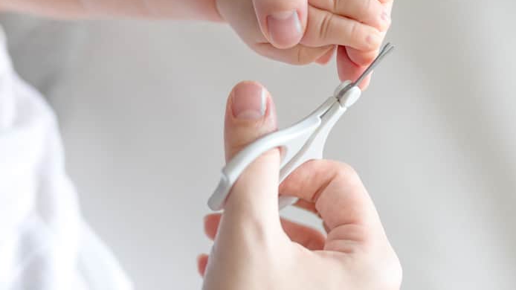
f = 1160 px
How big is the baby nail scissors along its longest side?
Roughly 9.0 cm
